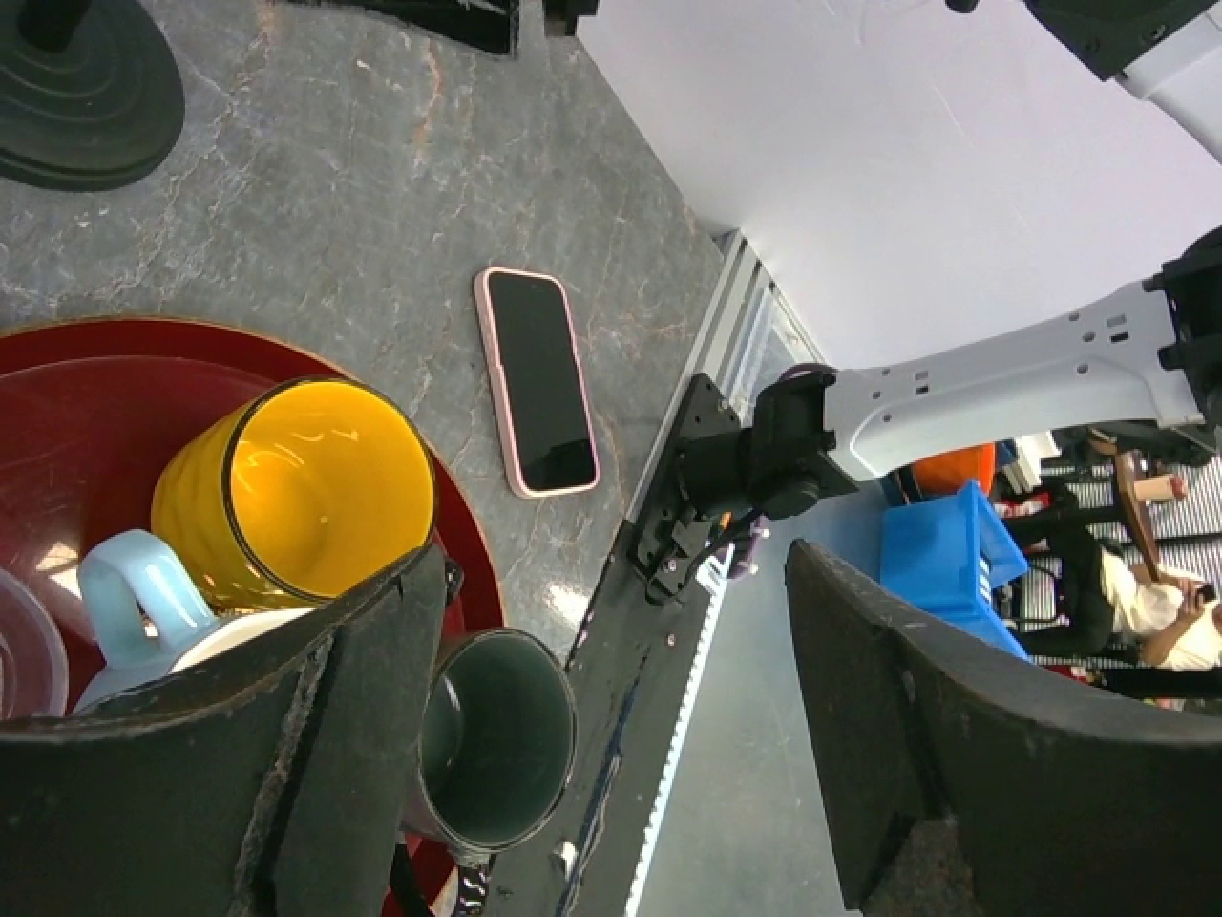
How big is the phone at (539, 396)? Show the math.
Actual span: about 15.3 cm
Edge pixels: (516, 270), (558, 496)
Span in the image = sqrt((558 - 516)^2 + (496 - 270)^2) = 230 px
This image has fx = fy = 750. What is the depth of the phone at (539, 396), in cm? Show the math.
Distance = focal length * actual span / span in the image = 750 * 15.3 / 230 = 49.9 cm
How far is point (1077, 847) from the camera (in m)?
0.06
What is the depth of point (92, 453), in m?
0.30
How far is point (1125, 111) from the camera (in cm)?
59.2
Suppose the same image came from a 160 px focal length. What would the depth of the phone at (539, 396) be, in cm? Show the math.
Distance = focal length * actual span / span in the image = 160 * 15.3 / 230 = 10.6 cm
